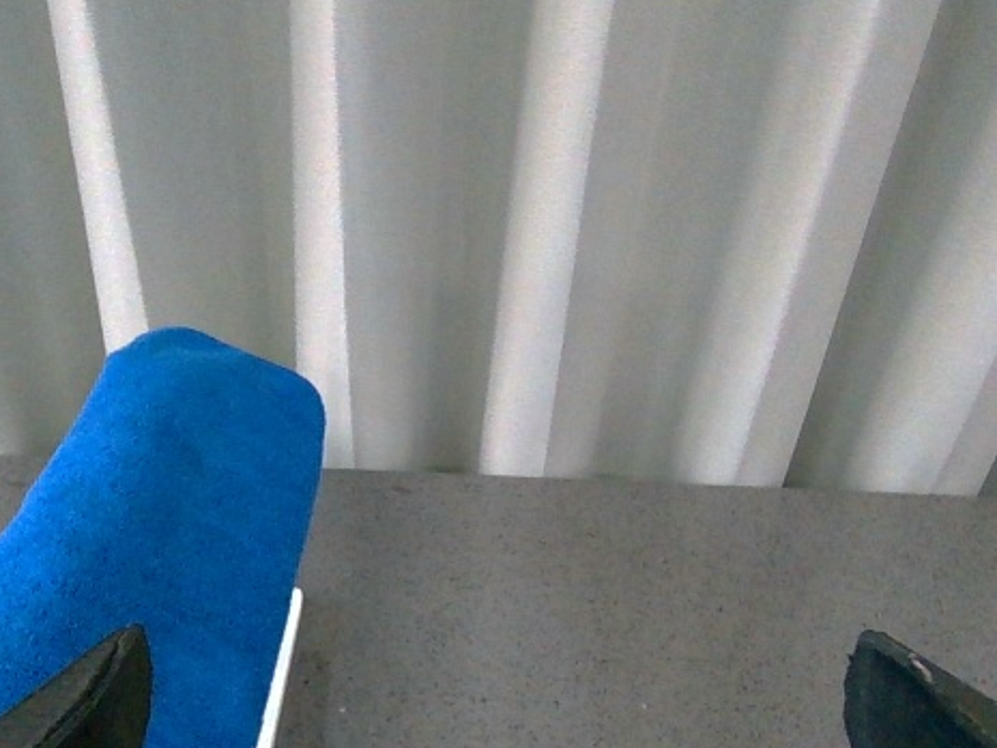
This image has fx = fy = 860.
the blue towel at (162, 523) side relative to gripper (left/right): left
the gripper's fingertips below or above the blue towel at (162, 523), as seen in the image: below
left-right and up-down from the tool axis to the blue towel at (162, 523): left 4.2 inches, down 4.4 inches
